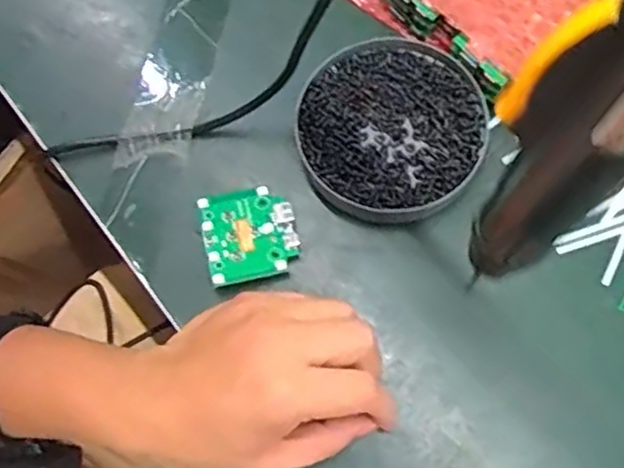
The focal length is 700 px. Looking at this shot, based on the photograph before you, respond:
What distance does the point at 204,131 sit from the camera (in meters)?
0.442

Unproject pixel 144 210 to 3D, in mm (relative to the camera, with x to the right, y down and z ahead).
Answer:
(-104, -15, 432)

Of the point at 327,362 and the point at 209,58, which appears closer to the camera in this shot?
the point at 327,362

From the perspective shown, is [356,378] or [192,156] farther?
[192,156]

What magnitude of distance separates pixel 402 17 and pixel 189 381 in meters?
0.262

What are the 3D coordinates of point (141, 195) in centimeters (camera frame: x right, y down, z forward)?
(-10.6, -2.4, 43.4)

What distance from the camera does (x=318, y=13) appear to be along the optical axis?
0.313 metres

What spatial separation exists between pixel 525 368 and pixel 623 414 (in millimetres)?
56

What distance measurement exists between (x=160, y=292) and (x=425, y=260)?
15.9 cm

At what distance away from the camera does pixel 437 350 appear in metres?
0.396

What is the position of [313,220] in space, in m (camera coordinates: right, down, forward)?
(0.001, -0.008, 0.419)

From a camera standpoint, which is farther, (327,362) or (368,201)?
(368,201)

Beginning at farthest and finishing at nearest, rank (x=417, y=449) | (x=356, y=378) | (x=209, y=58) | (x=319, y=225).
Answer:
(x=209, y=58) > (x=319, y=225) > (x=417, y=449) > (x=356, y=378)

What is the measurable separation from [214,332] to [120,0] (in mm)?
251

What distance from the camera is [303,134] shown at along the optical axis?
1.377 ft

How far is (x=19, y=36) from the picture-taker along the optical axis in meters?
0.495

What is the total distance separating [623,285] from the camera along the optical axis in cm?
40.2

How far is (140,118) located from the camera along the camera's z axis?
45.0 centimetres

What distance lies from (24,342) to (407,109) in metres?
0.265

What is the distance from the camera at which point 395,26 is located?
454 millimetres

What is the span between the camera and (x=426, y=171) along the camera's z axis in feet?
1.362

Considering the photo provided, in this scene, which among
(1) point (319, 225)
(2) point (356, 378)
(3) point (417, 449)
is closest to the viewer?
(2) point (356, 378)

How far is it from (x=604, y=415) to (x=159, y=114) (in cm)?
32.1
